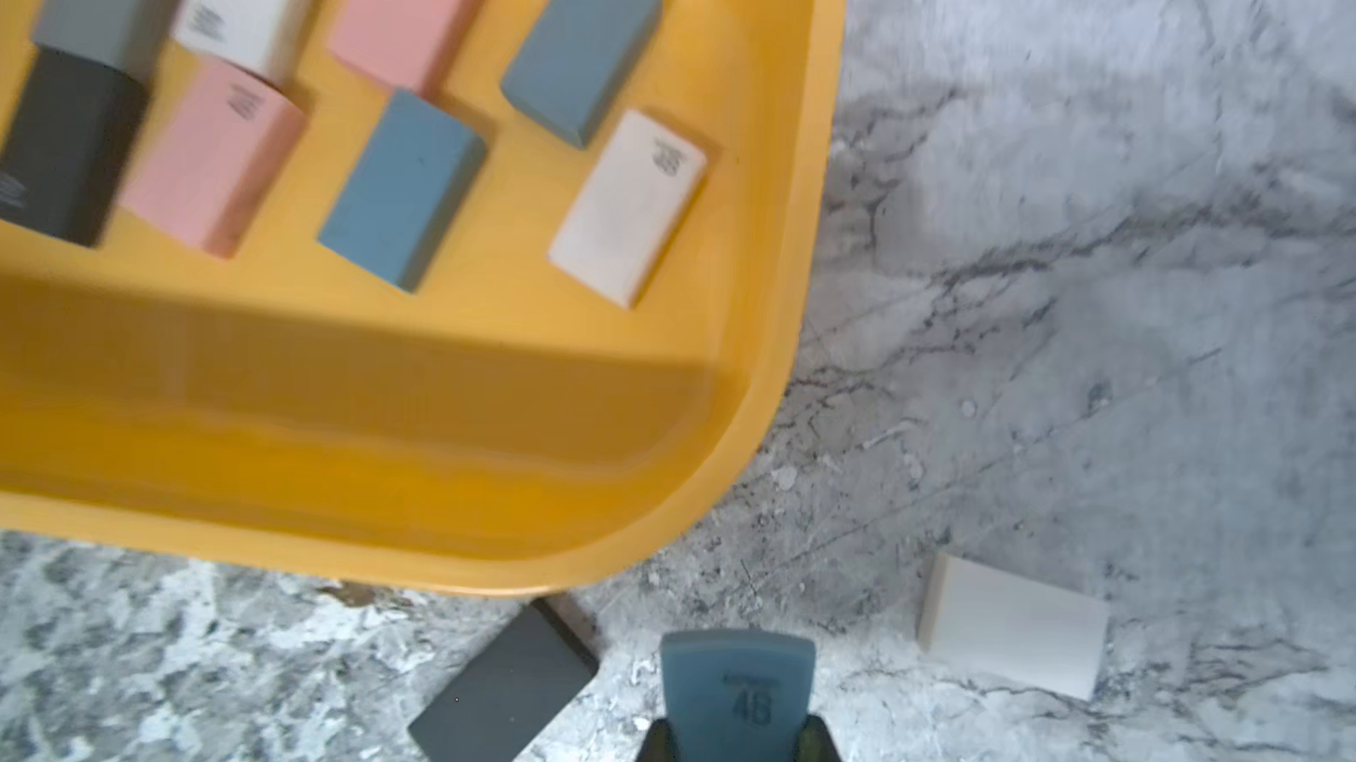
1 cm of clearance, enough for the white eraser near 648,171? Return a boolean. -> false
